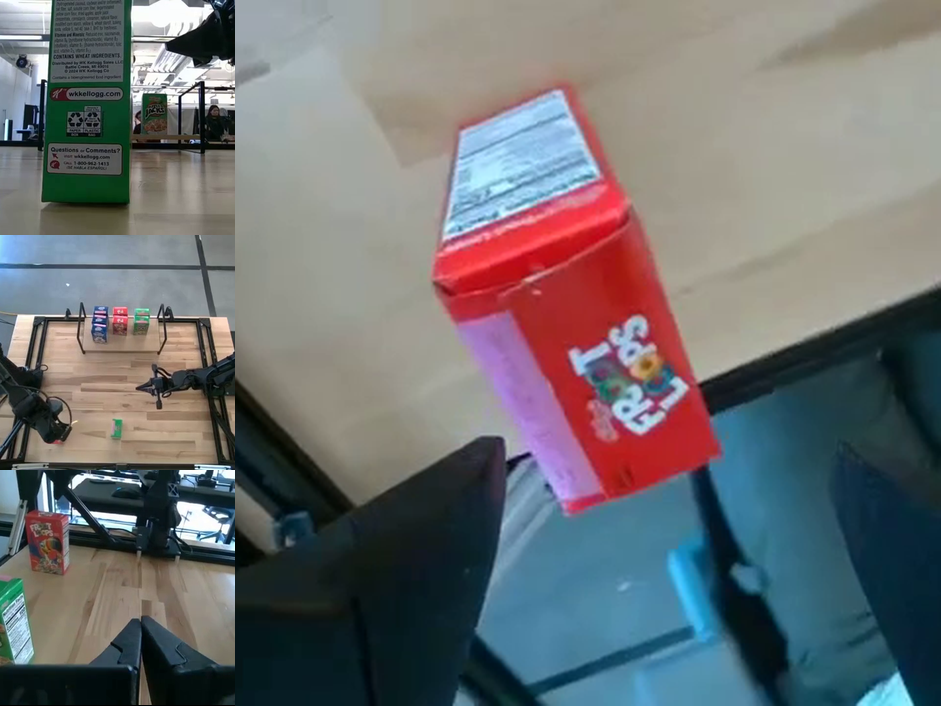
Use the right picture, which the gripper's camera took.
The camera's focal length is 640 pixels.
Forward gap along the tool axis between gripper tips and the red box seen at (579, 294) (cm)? 2.8 centimeters.
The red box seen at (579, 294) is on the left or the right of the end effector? Left.
